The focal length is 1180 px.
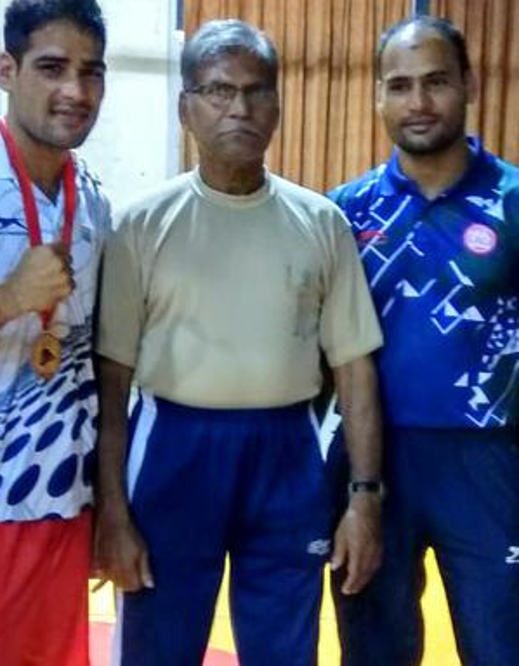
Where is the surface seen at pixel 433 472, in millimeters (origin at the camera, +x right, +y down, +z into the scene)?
(331, 268, 2247)

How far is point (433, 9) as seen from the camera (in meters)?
8.04

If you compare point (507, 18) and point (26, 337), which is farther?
point (507, 18)

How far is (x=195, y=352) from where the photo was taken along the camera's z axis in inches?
85.3

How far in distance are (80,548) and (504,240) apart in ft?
3.17

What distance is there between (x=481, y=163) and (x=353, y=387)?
0.49 m

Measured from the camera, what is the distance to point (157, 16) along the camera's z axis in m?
7.97

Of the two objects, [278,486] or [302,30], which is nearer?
[278,486]

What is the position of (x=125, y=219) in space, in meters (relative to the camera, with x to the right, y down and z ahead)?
(-0.25, -0.21, 2.20)

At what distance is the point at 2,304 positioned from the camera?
1.80 metres

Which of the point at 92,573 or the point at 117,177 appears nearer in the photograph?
the point at 92,573

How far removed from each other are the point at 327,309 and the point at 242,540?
1.54 feet

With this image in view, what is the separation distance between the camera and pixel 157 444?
218 cm

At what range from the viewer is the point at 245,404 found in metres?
2.18

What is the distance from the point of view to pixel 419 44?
7.42 feet

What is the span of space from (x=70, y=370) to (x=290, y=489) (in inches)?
18.7

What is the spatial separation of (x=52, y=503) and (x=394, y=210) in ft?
2.87

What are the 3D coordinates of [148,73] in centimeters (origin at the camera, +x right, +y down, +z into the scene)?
(-74, -170, 799)

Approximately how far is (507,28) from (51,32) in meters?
6.55

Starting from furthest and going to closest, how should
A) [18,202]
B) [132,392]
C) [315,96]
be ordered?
1. [315,96]
2. [132,392]
3. [18,202]

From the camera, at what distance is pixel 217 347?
7.11 feet

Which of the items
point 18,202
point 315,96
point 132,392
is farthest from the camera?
point 315,96

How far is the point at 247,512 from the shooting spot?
2201 millimetres
